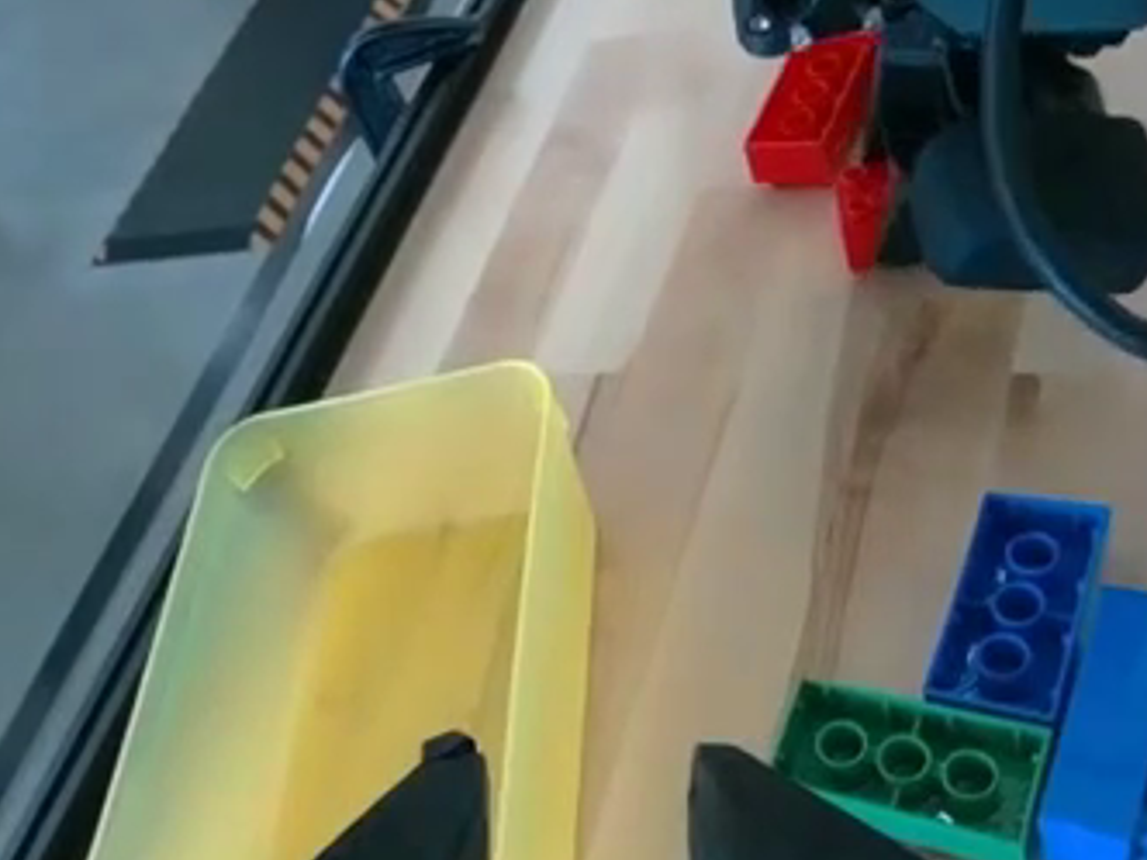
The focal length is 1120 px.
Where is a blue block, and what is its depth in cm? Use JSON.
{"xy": [1107, 796], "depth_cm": 24.8}
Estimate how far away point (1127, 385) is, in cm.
33.2
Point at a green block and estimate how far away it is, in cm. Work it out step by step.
Location: (931, 768)
Endpoints: (777, 743), (1033, 801)
Size in pixels = √((1033 - 777)² + (801 - 743)²) = 262 px
Actual size ≈ 6.2 cm
Distance from the camera = focal length × actual size / size in pixels = 1120 × 6.2 / 262 = 26.5 cm
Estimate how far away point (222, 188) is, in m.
2.335
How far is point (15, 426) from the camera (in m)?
2.195
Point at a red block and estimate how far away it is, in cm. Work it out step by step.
Location: (875, 191)
Endpoints: (865, 164), (865, 271)
Size in pixels = 271 - 164 = 107 px
Actual size ≈ 3.6 cm
Distance from the camera = focal length × actual size / size in pixels = 1120 × 3.6 / 107 = 37.7 cm
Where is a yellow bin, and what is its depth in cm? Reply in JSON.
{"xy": [385, 578], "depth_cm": 40.9}
